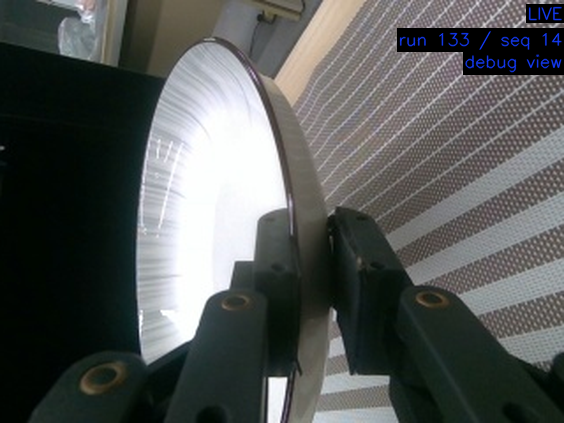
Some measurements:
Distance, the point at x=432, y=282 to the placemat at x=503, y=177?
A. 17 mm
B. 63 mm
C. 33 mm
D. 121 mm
B
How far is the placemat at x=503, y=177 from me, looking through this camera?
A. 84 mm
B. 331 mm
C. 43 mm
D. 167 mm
D
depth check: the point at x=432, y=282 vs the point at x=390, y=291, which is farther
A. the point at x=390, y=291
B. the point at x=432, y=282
B
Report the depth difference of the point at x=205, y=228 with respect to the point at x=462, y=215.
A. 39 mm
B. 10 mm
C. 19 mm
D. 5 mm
A
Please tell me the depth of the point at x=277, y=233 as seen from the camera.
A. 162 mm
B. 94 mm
B
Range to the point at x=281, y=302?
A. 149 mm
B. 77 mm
B
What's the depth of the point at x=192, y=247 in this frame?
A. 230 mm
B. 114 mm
A
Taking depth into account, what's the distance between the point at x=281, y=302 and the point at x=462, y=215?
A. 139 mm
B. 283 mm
A
